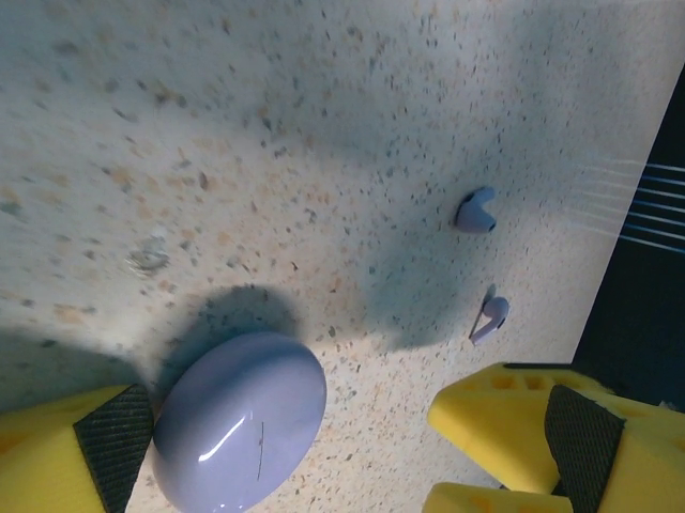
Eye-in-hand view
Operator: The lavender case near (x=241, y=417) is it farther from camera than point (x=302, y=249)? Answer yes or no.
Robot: No.
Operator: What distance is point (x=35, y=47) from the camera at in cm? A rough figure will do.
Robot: 6 cm.
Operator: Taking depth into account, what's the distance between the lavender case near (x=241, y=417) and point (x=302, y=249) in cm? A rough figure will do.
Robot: 5 cm.
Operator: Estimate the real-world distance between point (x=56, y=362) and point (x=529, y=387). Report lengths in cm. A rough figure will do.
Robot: 16 cm.
